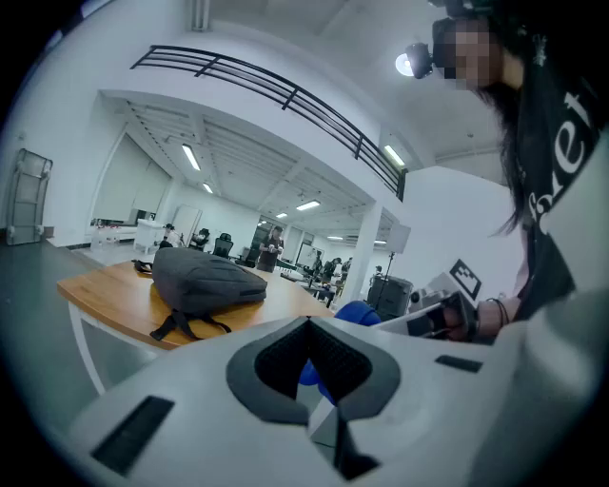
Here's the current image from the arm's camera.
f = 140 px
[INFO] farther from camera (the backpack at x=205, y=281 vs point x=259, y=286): point x=259, y=286
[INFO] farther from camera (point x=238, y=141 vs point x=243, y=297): point x=238, y=141
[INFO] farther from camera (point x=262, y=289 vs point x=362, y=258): point x=362, y=258
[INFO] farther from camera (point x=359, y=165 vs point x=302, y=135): point x=359, y=165
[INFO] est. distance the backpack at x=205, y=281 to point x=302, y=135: 227 cm
